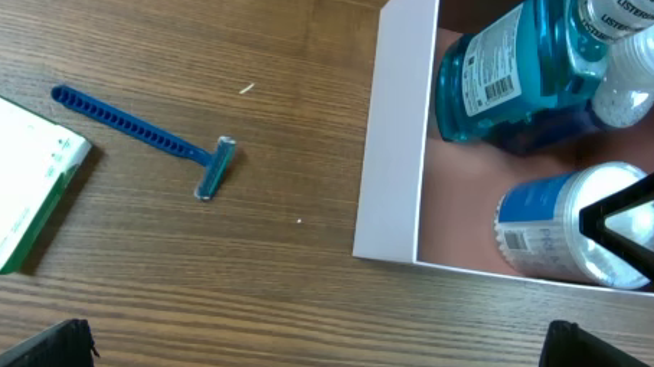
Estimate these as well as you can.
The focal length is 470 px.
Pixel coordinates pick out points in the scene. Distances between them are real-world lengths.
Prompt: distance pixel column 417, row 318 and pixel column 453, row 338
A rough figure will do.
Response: About 33 mm.

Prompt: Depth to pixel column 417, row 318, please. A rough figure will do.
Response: About 337 mm.

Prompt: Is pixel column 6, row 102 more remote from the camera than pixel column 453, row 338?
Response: No.

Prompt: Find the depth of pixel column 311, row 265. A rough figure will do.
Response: About 321 mm.

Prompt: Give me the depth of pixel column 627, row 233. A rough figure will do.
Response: About 295 mm.

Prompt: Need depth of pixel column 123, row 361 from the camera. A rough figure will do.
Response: About 281 mm.

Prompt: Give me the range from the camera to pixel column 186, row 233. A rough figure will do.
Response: About 300 mm.

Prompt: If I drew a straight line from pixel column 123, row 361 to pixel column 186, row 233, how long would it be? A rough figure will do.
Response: About 85 mm.

